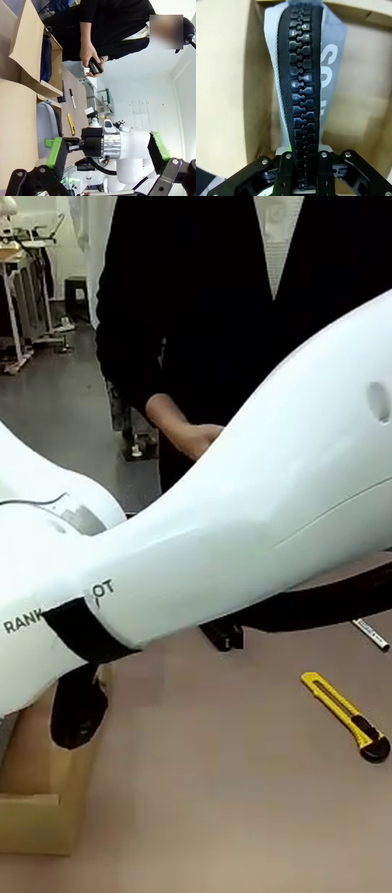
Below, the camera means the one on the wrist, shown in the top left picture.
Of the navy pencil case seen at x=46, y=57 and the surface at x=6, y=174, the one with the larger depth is the navy pencil case seen at x=46, y=57.
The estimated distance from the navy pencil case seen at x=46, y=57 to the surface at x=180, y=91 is 3.2 m.
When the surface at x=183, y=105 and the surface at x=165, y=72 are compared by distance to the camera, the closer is the surface at x=183, y=105.
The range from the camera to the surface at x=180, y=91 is 3.0 m.
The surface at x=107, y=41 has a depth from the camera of 0.8 m.
